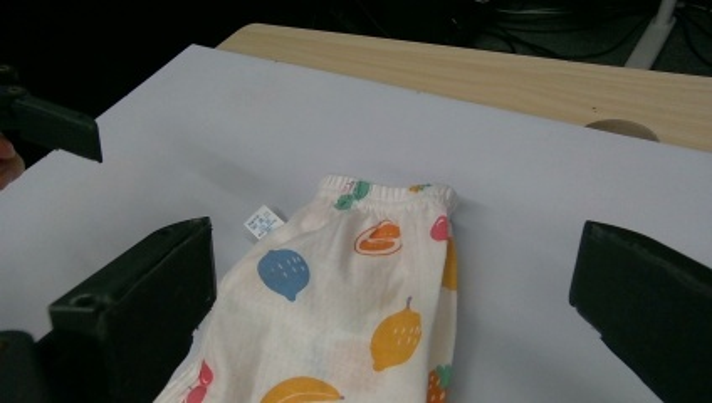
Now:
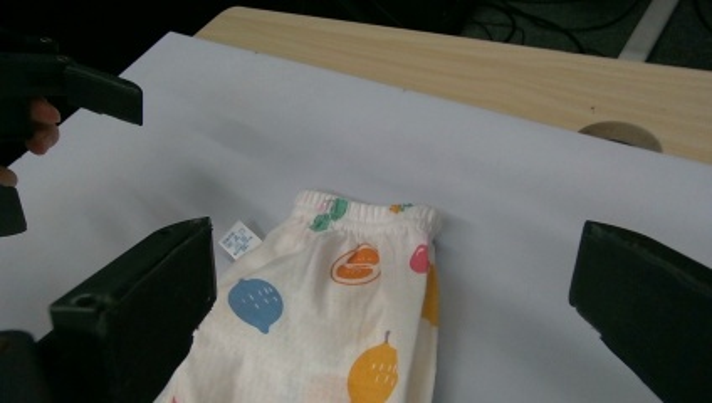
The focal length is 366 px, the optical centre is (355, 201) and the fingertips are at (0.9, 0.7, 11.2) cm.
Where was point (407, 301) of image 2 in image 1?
[428, 270]
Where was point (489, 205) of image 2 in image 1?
[501, 188]
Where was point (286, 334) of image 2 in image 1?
[312, 302]
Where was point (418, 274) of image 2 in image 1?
[438, 245]
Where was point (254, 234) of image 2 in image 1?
[278, 217]
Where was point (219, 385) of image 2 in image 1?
[247, 349]
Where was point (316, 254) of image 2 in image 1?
[341, 228]
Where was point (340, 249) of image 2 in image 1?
[363, 225]
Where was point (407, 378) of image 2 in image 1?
[429, 339]
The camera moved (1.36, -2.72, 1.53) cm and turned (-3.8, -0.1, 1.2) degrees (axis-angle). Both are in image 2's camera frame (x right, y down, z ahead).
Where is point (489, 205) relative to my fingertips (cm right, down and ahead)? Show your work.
Same point in image 1: (501, 188)
Lens distortion: small
Without the rotation = (501, 188) rotated by (3.8, 0.1, -1.2) degrees = (502, 160)
Disparity in y = 160 - 205 = -45 px
Pixels from centre = 160 - 201 = -41 px
Depth = (focal length × move down - pixels from centre × move ahead) / disparity = (366 × (-2.72) - (-41) × 1.53) / (-45) = (-995.52 - (-62.73)) / (-45) = -932.79 / (-45) = 20.7 cm
Right of the camera = (x - centre x) × depth / focal length = (489 - 355) × 20.7 / 366 = 7.6 cm
Down from the camera = (y - centre y) × depth / focal length = (205 - 201) × 20.7 / 366 = 0.2 cm
Offset = (right, down, depth) - fingertips = (7.6, 0.2, 20.7) - (0.9, 0.7, 11.2) = (6.7, -0.5, 9.5) cm
Is that point where the fingertips would close? no
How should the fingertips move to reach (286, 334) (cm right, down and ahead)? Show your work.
Same point in image 1: (312, 302)
Lens distortion: small
Without the rotation = (312, 302) rotated by (3.8, 0.1, -1.2) degrees = (315, 277)
Disparity in y = 277 - 334 = -57 px
Pixels from centre = 277 - 201 = 76 px
Depth = (focal length × move down - pixels from centre × move ahead) / disparity = (366 × (-2.72) - 76 × 1.53) / (-57) = (-995.52 - 116.28) / (-57) = -1111.8 / (-57) = 19.5 cm
Right of the camera = (x - centre x) × depth / focal length = (286 - 355) × 19.5 / 366 = -3.7 cm
Down from the camera = (y - centre y) × depth / focal length = (334 - 201) × 19.5 / 366 = 7.1 cm
Offset = (right, down, depth) - fingertips = (-3.7, 7.1, 19.5) - (0.9, 0.7, 11.2) = (-4.6, 6.4, 8.3) cm
Is that point where the fingertips would close? no
